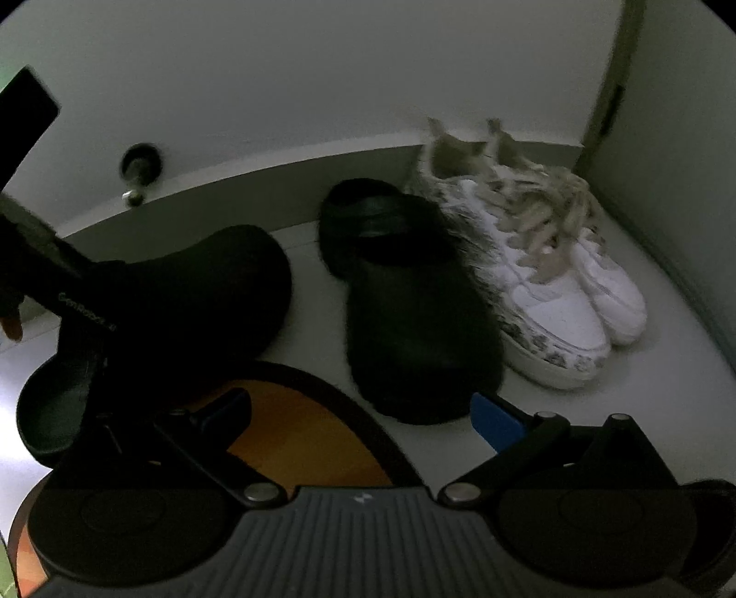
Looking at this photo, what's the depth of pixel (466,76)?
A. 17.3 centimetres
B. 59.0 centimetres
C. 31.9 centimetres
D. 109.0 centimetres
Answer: C
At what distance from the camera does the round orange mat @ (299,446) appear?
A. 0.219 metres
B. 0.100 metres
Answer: A
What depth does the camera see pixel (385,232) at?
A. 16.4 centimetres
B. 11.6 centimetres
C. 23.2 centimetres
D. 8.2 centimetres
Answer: C
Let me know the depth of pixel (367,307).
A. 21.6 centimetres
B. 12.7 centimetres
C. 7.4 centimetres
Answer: A
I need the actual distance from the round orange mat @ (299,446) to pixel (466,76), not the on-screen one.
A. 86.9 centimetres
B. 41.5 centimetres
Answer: B
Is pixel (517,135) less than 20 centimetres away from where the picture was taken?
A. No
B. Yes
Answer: A
